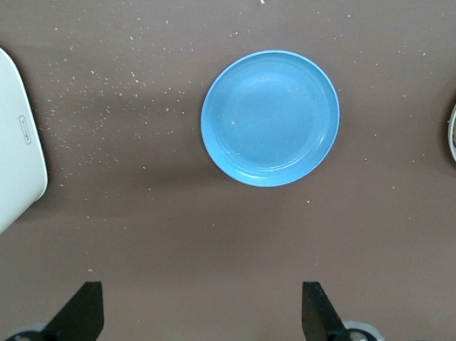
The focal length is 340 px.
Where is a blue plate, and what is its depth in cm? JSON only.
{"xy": [271, 113], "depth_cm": 49.3}
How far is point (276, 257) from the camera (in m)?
0.590
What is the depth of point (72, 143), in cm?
48.9
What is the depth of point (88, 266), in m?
0.563
